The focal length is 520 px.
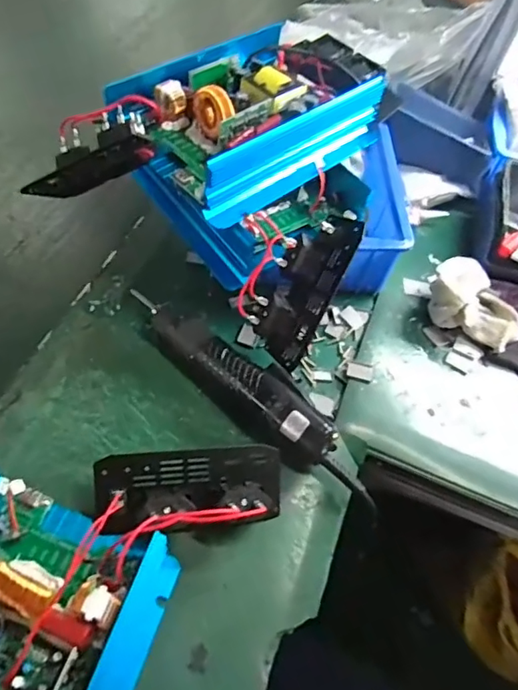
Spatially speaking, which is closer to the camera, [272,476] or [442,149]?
[272,476]

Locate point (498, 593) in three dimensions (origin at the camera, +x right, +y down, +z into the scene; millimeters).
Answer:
(417, 433, 962)

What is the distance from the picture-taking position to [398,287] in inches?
22.63

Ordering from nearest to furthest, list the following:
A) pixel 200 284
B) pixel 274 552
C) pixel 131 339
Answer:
1. pixel 274 552
2. pixel 131 339
3. pixel 200 284

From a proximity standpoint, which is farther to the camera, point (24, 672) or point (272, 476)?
point (272, 476)

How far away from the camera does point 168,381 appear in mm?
471

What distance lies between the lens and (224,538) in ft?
1.319

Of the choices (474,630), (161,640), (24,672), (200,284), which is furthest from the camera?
(474,630)

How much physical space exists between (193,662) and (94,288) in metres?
0.343

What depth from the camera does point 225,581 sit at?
38.9cm

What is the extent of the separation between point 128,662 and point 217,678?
60mm

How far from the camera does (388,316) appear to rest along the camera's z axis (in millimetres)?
551

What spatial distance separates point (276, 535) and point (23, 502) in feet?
0.629

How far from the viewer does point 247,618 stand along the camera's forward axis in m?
0.379

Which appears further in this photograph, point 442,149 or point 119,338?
point 442,149

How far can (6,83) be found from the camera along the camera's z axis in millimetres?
1340

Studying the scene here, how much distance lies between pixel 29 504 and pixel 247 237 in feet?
0.865

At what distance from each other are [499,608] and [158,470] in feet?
2.729

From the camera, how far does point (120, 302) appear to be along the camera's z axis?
1.685 feet

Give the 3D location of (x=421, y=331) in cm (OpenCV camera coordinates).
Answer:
(16.6, -1.5, 54.4)

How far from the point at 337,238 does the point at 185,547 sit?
10.92 inches

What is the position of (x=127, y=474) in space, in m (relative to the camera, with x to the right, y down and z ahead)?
(-0.100, 0.098, 0.390)

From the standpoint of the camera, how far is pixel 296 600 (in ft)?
1.280
